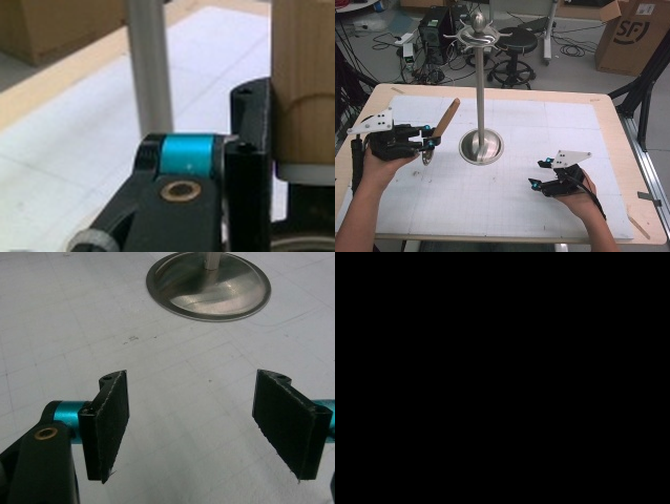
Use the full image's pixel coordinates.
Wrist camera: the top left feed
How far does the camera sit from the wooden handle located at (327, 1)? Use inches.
Roughly 3.1 in
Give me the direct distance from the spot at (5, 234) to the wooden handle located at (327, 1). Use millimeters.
Roughly 328 mm
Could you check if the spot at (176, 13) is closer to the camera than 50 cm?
No
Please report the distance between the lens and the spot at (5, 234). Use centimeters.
Roughly 36.1 cm
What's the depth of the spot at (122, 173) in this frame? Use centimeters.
Roughly 40.4 cm
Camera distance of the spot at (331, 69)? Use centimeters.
Roughly 7.9 cm
